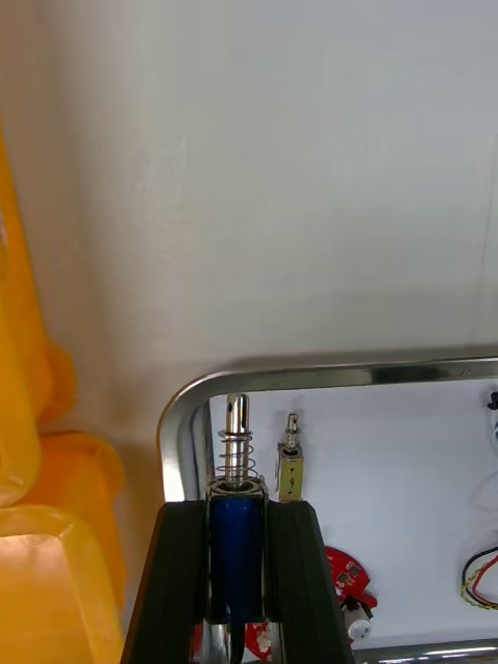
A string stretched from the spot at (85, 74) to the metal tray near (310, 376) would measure 17.1 cm.
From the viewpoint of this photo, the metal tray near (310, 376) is 19.3 cm away.
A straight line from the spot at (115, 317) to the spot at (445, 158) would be 18.4 cm long.
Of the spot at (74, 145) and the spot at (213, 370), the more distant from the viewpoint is the spot at (213, 370).
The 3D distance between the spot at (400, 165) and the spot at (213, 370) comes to 14.2 cm.
